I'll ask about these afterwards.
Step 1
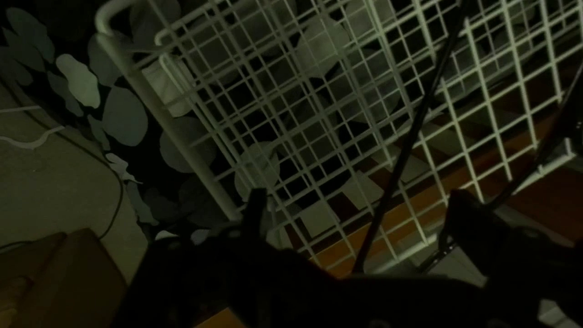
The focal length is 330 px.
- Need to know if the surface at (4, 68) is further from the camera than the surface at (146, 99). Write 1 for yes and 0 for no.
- 1
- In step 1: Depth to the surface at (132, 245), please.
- Close to 140 centimeters.
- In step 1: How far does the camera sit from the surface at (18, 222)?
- 126 centimeters from the camera.
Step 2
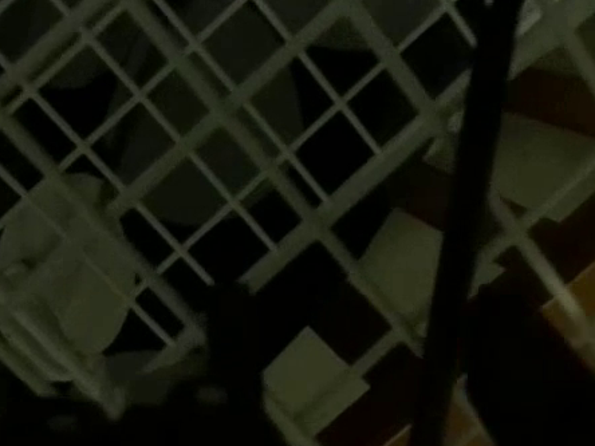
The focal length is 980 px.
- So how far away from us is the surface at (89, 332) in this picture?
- The depth is 51 centimeters.
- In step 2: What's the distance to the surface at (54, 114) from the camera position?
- Looks like 47 centimeters.
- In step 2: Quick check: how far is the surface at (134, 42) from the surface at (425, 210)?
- Approximately 20 centimeters.
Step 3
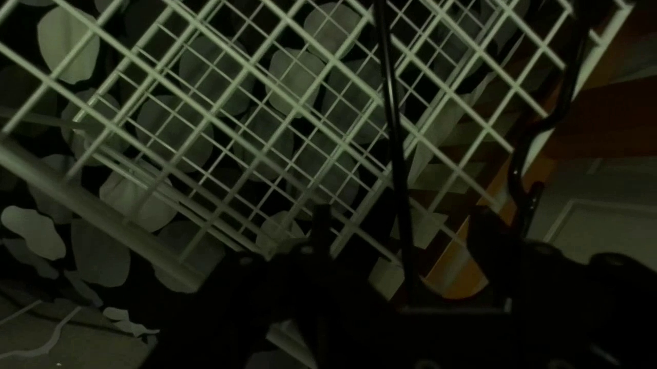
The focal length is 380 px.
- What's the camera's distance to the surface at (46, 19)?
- That's 43 centimeters.
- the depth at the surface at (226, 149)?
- The depth is 47 centimeters.
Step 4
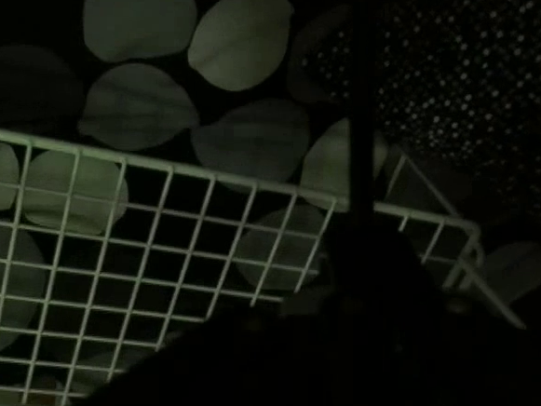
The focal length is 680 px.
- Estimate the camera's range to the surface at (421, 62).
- Roughly 50 centimeters.
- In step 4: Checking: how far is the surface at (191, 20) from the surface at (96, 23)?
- Close to 7 centimeters.
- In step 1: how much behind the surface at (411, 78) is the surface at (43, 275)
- 52 centimeters behind.
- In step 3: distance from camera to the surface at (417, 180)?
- Somewhere near 60 centimeters.
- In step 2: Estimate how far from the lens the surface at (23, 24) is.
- 47 centimeters, roughly.
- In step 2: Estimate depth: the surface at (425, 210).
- It's roughly 57 centimeters from the lens.
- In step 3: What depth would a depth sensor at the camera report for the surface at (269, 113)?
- The surface at (269, 113) sits about 49 centimeters away.
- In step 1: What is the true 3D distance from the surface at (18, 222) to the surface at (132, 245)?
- ~40 centimeters
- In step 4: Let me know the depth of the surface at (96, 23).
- The camera is 49 centimeters from the surface at (96, 23).
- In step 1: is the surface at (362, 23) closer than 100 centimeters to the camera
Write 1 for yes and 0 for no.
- 1
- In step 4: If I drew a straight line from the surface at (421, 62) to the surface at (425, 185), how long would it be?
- My estimate is 16 centimeters.
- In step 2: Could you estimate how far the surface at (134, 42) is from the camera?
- 49 centimeters, roughly.
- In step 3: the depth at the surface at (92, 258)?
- About 47 centimeters.
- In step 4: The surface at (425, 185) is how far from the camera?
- Around 63 centimeters.
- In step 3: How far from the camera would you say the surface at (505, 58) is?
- Depth: 57 centimeters.
